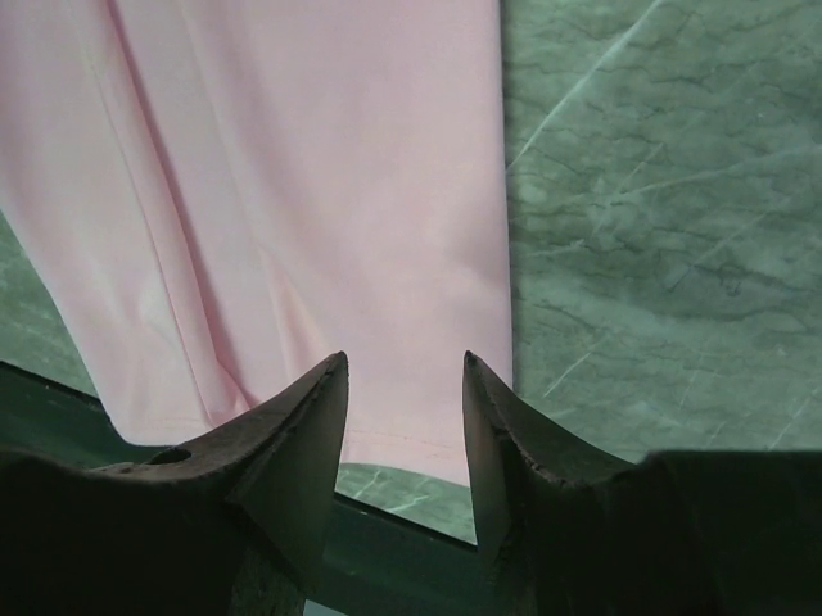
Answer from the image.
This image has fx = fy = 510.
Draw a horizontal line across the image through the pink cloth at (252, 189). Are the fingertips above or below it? below
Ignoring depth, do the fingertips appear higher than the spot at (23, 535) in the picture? yes
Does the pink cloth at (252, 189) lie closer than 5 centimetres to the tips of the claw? no
